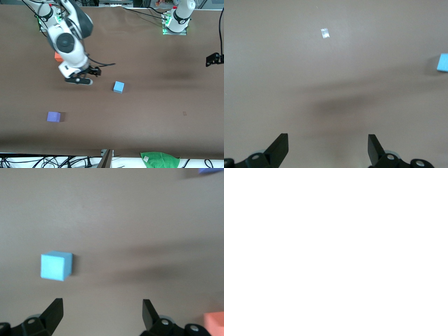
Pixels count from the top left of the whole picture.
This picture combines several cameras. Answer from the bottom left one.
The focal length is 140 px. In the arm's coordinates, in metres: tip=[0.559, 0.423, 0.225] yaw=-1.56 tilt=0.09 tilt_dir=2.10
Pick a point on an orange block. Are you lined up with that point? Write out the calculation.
Orange block: at (214, 324)
Spot straight below the gripper: (114, 260)
Error right in the picture ≈ 0.277 m
Error up in the picture ≈ -0.178 m
Picture right, in the arm's axes = (cos(yaw), sin(yaw)) = (cos(-1.56), sin(-1.56)) = (0.011, -1.000)
Picture up, in the arm's axes = (-sin(yaw), cos(yaw)) = (1.000, 0.011)
Move = error right × picture right + error up × picture up = 0.277 × (0.011, -1.000) + (-0.178) × (1.000, 0.011) = (-0.175, -0.279) m
Target = tip + move = (0.559, 0.423) + (-0.175, -0.279) = (0.384, 0.144) m
Length of the move = √((-0.175)² + (-0.279)²) = 0.329 m
Lined up (within 0.02 m)? 0.329 ≥ 0.02, so no
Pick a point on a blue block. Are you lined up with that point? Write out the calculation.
Blue block: at (55, 265)
Spot straight below the gripper: (114, 260)
Error right in the picture ≈ -0.145 m
Error up in the picture ≈ 0.000 m
Picture right, in the arm's axes = (cos(yaw), sin(yaw)) = (cos(-1.56), sin(-1.56)) = (0.011, -1.000)
Picture up, in the arm's axes = (-sin(yaw), cos(yaw)) = (1.000, 0.011)
Move = error right × picture right + error up × picture up = -0.145 × (0.011, -1.000) + 0.000 × (1.000, 0.011) = (-0.002, 0.145) m
Target = tip + move = (0.559, 0.423) + (-0.002, 0.145) = (0.557, 0.568) m
Length of the move = √((-0.002)² + 0.145²) = 0.145 m
Lined up (within 0.02 m)? 0.145 ≥ 0.02, so no
